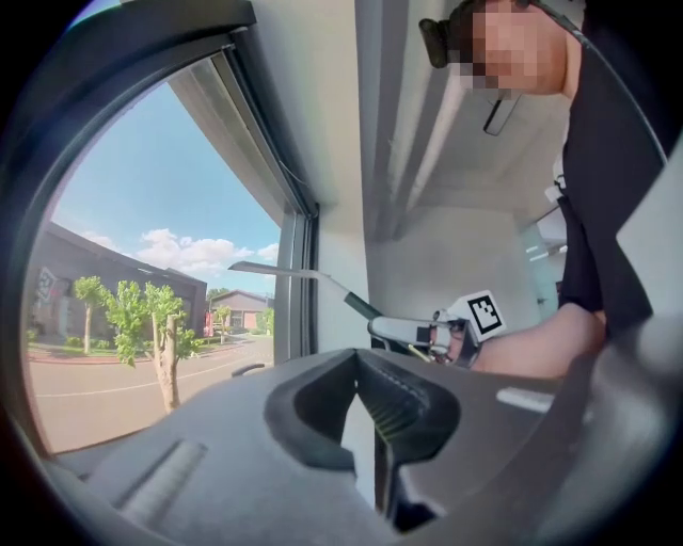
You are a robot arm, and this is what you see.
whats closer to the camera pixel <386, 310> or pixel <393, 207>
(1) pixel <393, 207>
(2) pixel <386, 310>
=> (1) pixel <393, 207>
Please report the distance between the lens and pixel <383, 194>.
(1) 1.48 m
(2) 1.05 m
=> (2) 1.05 m
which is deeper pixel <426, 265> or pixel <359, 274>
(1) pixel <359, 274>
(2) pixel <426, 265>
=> (2) pixel <426, 265>
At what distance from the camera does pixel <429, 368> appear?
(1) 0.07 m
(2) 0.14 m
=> (1) 0.07 m
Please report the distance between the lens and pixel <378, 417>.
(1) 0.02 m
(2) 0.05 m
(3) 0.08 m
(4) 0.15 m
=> (3) 0.08 m
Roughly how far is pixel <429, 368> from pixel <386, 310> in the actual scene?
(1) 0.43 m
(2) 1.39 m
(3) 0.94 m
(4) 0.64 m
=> (2) 1.39 m
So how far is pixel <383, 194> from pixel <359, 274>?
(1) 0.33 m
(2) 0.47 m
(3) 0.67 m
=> (3) 0.67 m
